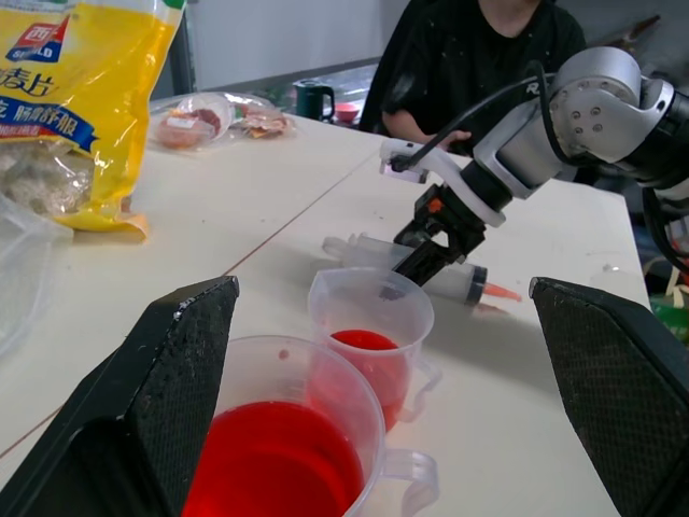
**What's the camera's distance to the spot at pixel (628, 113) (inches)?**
10.4 inches

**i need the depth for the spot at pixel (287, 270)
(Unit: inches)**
16.0 inches

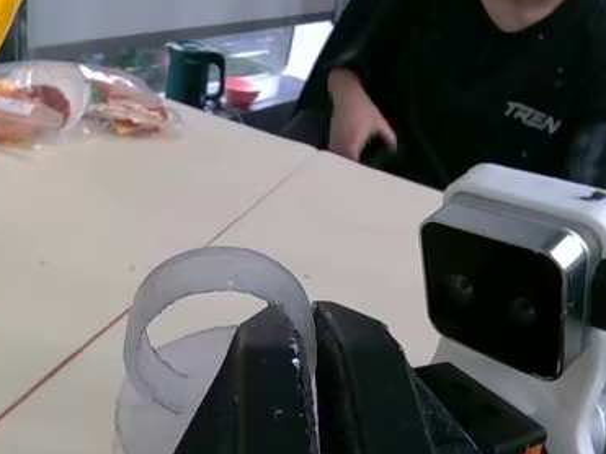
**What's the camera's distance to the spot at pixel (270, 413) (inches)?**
2.7 inches

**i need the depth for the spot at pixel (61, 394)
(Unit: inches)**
13.5 inches

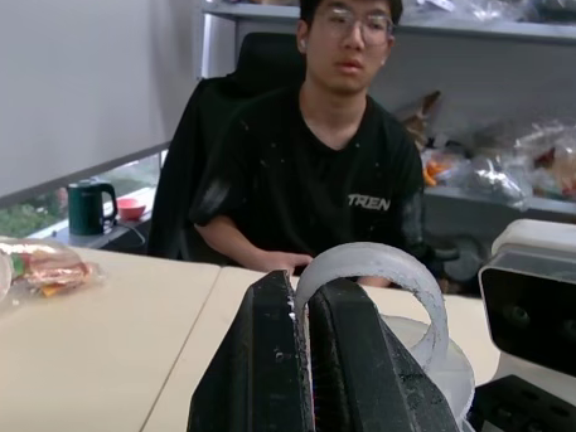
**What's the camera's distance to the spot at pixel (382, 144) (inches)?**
38.7 inches

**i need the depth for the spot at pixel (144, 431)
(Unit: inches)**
14.9 inches

